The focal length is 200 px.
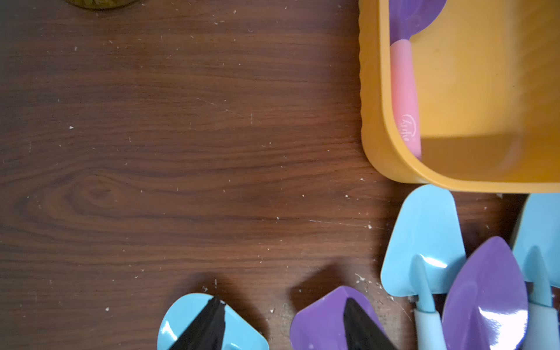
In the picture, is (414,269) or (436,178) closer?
(436,178)

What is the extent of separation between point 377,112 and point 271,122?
0.296 feet

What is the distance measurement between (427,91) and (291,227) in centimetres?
17.2

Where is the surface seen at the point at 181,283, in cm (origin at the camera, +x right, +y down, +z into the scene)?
(-8.8, 8.5, 17.6)

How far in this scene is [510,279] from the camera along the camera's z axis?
16.4 centimetres

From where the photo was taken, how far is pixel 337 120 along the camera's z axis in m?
0.182

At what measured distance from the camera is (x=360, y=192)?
17.9 centimetres

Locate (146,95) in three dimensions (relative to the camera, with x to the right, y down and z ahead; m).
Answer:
(-0.125, -0.076, 0.184)

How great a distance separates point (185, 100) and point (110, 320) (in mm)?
198

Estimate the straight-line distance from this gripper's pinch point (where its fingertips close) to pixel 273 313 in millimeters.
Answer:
98

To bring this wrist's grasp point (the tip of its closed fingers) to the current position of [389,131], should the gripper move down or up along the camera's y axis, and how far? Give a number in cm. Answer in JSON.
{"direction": "up", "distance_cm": 7.9}

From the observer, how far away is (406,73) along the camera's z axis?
0.161 m

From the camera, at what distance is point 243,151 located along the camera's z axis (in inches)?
7.14

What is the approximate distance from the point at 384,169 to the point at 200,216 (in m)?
0.162

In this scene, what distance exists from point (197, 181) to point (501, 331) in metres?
0.294

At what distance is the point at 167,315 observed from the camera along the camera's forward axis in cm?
16.0

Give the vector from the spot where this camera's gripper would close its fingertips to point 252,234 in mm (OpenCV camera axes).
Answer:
(-25, -7, 82)

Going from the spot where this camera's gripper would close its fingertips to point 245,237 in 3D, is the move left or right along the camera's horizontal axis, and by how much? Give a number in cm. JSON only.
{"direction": "left", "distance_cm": 3.1}

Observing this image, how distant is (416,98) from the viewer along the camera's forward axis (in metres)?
0.158

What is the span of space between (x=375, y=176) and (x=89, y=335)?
290 mm

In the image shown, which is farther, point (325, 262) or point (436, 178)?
point (325, 262)

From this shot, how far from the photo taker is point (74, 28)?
0.187 m

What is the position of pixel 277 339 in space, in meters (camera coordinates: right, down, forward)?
(-0.002, 0.129, 0.173)

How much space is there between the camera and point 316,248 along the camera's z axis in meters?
0.176
